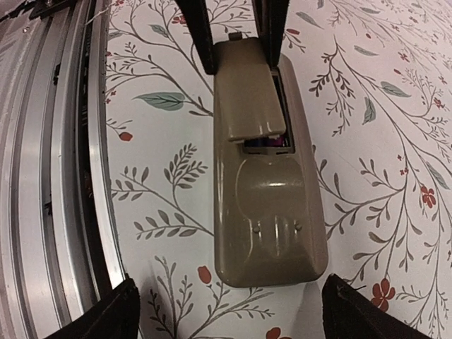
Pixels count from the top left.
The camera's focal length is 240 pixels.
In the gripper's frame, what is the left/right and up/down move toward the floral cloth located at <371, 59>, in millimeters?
Shift 123 mm to the right and 100 mm up.

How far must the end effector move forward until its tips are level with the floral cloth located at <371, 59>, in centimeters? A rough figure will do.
Something like 13 cm.

